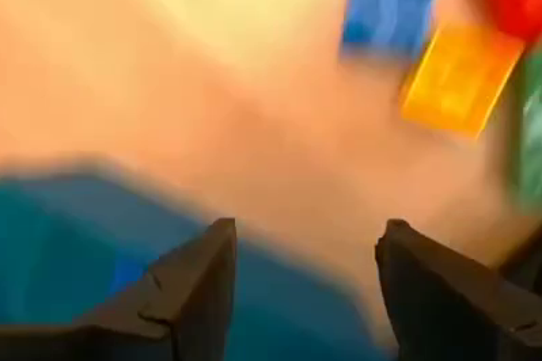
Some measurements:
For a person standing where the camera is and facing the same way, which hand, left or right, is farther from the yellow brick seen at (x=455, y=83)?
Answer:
Left
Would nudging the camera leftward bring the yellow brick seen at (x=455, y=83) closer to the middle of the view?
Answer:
No
